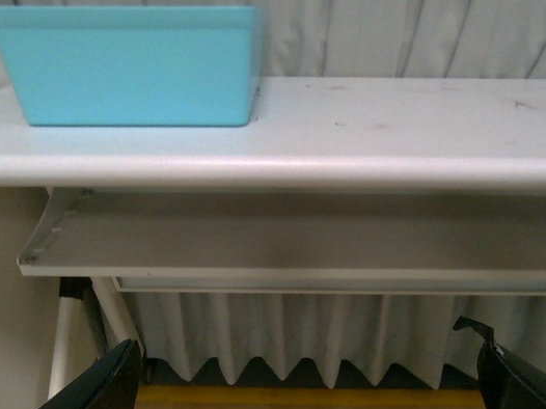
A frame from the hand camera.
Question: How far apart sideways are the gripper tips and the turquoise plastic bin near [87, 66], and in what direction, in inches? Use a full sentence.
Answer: The arm's lateral step to align the jaws with the turquoise plastic bin near [87, 66] is 6.8 in to the left.

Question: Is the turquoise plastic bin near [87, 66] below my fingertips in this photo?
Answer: No.

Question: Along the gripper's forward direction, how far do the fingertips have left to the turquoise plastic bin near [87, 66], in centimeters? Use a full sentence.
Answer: Along the tool axis, the turquoise plastic bin near [87, 66] sits beyond the tool tip by 34.2 cm.

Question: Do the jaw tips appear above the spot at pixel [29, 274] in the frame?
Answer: No.

